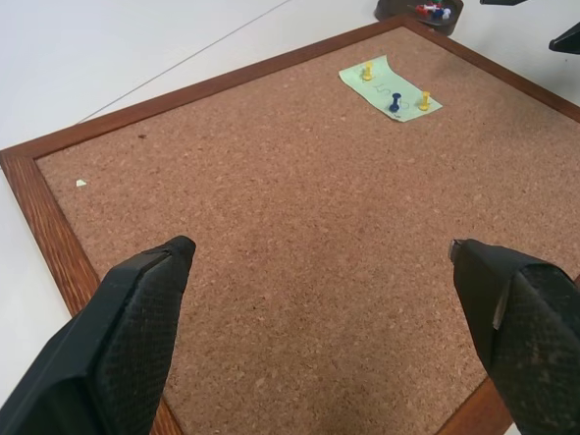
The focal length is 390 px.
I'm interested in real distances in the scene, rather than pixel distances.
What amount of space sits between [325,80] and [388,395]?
245 millimetres

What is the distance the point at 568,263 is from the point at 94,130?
0.307m

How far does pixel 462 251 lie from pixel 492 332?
0.068 ft

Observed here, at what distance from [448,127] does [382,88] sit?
0.063 m

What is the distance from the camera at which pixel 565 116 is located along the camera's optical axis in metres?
0.312

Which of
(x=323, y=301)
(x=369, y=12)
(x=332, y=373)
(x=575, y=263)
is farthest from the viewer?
(x=369, y=12)

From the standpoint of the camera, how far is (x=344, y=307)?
19.3 centimetres

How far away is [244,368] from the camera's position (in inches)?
6.75

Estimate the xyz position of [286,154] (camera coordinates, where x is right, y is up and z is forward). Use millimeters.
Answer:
(-3, 42, 260)

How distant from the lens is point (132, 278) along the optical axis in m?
0.073

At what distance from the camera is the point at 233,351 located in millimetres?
176

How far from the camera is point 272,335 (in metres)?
0.182

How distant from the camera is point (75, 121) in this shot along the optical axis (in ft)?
0.859

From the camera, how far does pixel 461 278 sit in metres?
0.096

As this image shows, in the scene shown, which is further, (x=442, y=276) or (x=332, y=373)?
(x=442, y=276)

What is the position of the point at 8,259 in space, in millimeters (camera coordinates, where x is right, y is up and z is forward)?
(-141, -21, 191)

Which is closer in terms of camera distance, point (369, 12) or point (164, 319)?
point (164, 319)

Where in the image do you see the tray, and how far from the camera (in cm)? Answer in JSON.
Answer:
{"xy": [414, 0], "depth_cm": 42.3}
